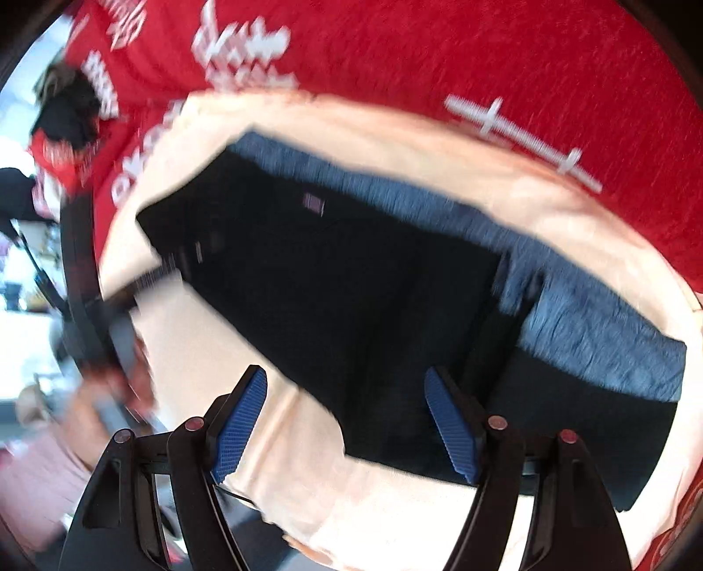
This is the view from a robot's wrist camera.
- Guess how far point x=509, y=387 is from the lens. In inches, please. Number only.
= 5.9
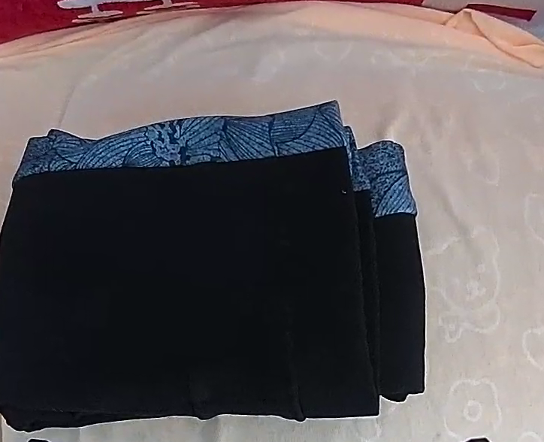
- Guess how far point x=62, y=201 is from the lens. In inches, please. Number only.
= 11.8
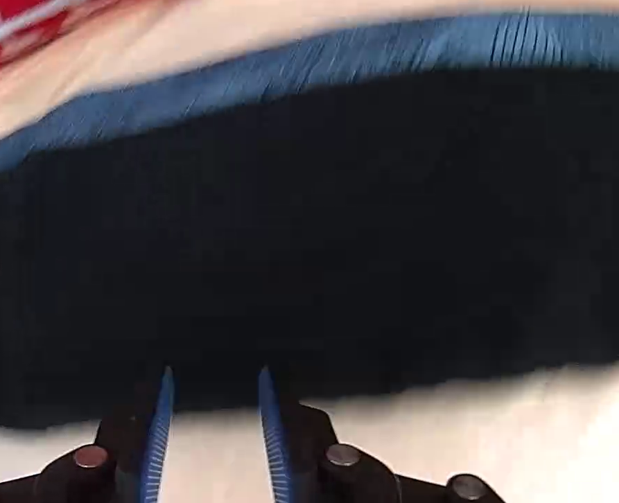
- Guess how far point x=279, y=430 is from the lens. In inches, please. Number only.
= 3.5
